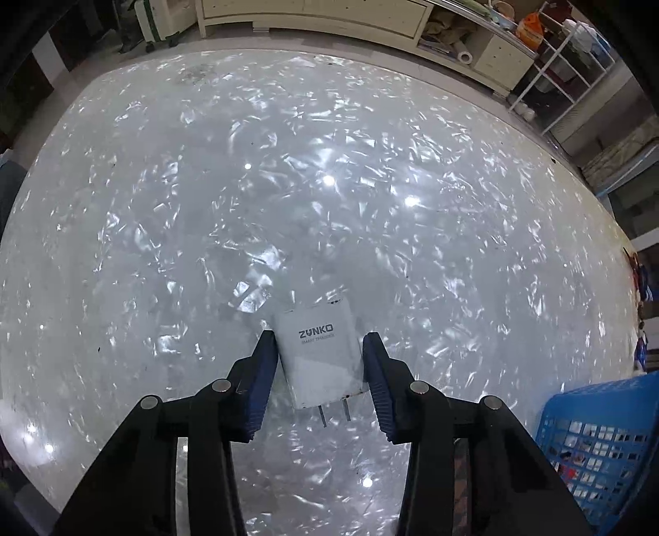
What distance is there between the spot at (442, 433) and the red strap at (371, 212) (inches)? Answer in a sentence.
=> This image doesn't seem to have a red strap in it.
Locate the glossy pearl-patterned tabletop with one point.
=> (288, 185)
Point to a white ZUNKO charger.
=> (319, 354)
